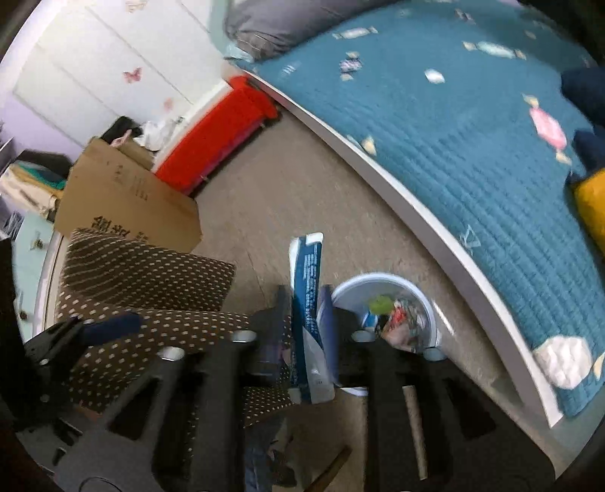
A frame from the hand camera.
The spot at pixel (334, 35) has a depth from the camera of 648 mm.
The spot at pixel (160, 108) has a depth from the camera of 1175 mm.
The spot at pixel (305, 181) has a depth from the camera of 998 mm.
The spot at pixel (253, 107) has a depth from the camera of 1160 mm.
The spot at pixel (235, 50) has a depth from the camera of 1008 mm.
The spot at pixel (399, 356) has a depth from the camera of 70 mm.
